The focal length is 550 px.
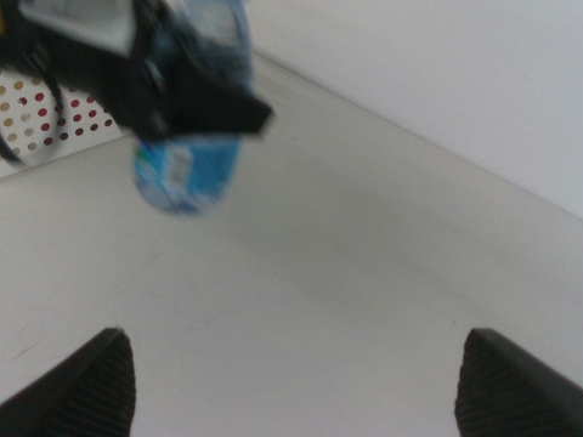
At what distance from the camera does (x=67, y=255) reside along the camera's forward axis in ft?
1.484

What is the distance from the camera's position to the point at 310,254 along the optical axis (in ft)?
1.569

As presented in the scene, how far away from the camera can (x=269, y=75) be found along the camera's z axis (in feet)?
2.382

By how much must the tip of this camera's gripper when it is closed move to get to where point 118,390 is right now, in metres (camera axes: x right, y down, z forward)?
(-0.036, 0.002, -0.013)

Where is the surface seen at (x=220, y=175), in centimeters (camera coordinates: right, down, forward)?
(-4.0, -2.5, 31.1)

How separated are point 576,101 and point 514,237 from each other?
0.137m

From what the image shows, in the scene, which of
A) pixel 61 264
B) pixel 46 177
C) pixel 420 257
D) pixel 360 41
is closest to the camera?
pixel 61 264

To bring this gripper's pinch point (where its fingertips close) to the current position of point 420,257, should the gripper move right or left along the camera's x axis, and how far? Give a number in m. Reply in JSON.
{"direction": "right", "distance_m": 0.111}

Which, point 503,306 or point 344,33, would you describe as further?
point 344,33

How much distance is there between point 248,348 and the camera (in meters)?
0.398

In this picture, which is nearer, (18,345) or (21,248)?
(18,345)

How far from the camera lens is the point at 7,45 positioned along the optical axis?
0.833ft

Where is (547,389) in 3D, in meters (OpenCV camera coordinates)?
(0.041, 0.027, 0.090)

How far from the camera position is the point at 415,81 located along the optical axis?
630mm

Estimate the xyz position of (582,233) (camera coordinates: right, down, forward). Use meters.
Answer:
(0.271, 0.014, 0.527)

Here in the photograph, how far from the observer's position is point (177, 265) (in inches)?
17.94

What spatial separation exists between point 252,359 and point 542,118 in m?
0.369

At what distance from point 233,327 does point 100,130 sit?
273 mm

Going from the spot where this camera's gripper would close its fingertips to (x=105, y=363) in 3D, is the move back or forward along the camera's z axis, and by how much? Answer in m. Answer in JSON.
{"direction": "back", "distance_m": 0.020}

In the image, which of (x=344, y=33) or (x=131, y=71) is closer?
(x=131, y=71)

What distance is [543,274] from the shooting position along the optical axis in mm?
481

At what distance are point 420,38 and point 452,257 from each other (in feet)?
0.835

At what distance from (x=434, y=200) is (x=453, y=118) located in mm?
121

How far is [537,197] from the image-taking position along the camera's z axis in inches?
22.27

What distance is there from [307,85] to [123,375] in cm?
64.0

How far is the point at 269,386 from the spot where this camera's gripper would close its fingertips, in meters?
0.272

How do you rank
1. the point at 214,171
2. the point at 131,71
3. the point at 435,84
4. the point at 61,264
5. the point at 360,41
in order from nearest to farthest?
the point at 131,71 < the point at 214,171 < the point at 61,264 < the point at 435,84 < the point at 360,41
